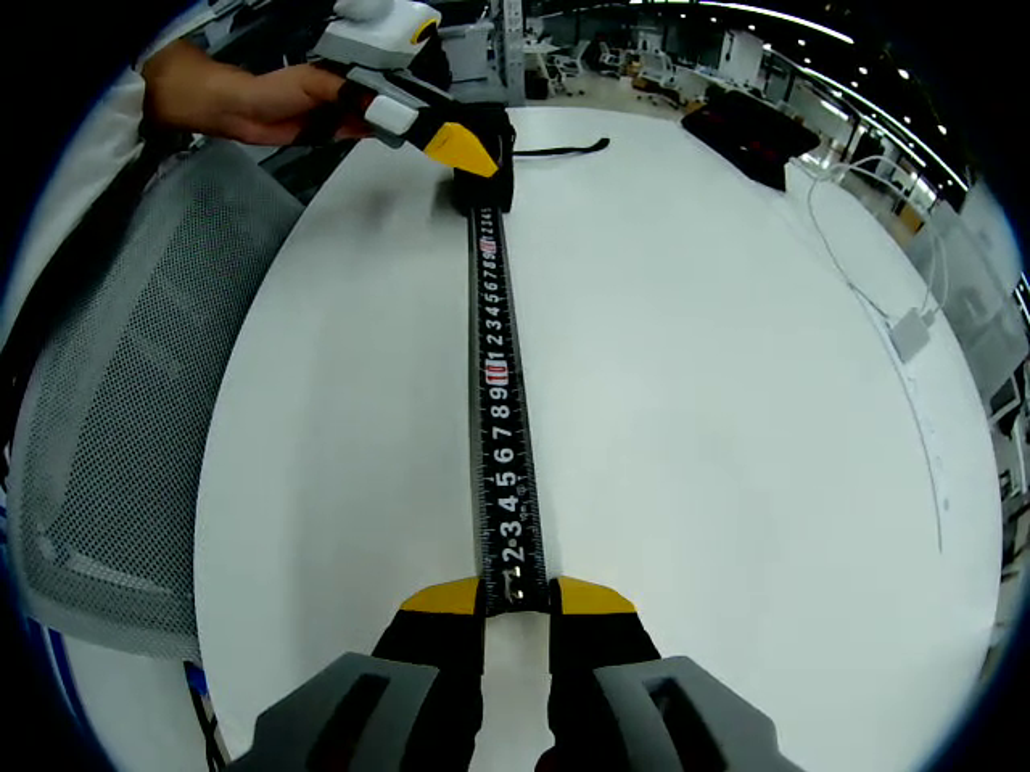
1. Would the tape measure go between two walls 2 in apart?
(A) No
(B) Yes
B
